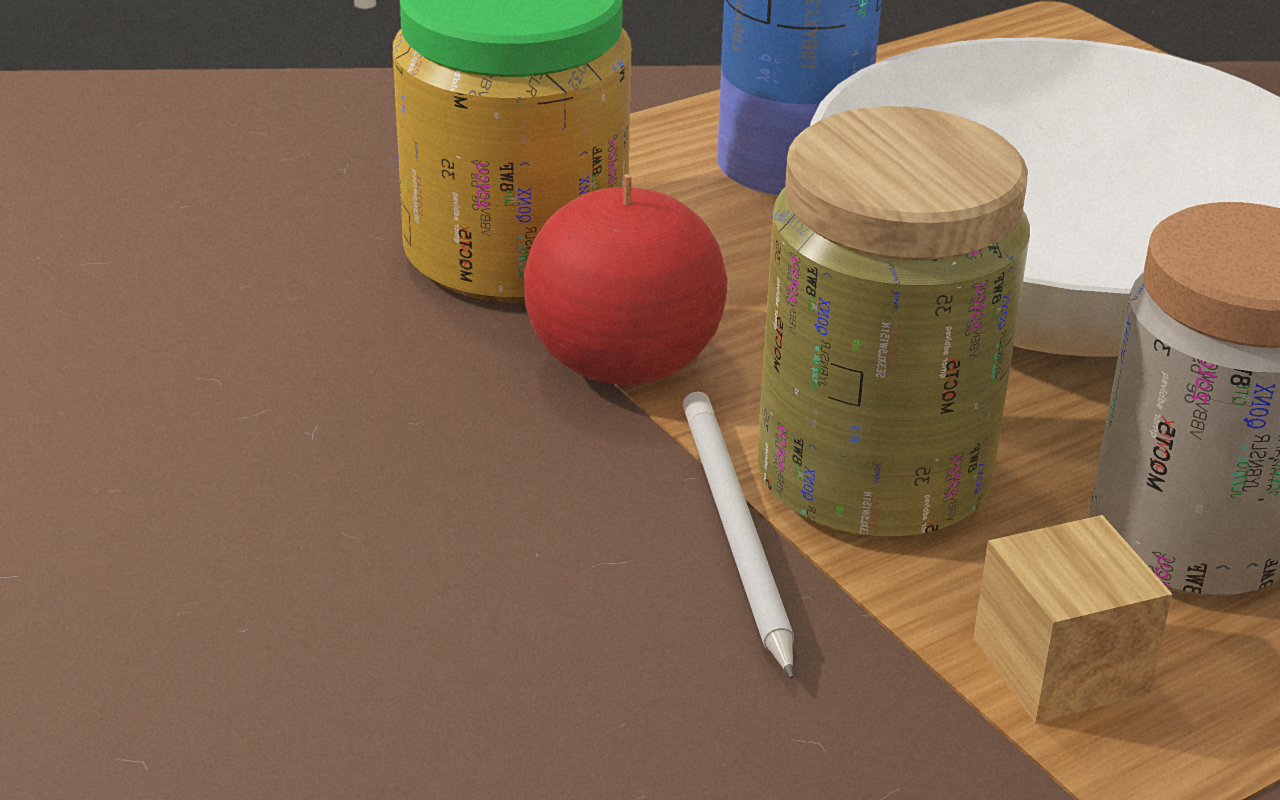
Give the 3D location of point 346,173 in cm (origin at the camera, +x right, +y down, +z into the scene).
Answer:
(-11.6, -9.0, 80.3)

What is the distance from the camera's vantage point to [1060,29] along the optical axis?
3.044ft

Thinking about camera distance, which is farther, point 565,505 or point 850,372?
point 565,505

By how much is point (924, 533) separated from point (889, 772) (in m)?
0.099

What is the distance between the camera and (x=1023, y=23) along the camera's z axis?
3.059 feet

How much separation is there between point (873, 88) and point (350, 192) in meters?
0.206

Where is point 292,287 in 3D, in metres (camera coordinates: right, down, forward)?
(-0.126, -0.041, 0.732)

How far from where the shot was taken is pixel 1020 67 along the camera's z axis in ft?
2.583

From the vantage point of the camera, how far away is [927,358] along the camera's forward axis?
57.3 cm

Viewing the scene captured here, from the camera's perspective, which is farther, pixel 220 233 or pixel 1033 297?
pixel 220 233

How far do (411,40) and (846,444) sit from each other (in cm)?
21.3

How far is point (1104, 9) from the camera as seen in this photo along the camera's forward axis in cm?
264.9

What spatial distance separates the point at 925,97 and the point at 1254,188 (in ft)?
0.416

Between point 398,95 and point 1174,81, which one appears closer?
point 398,95

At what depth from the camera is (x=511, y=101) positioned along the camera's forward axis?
0.673 metres

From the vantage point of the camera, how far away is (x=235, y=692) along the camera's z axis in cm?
55.8

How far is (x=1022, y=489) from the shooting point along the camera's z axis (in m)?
0.640
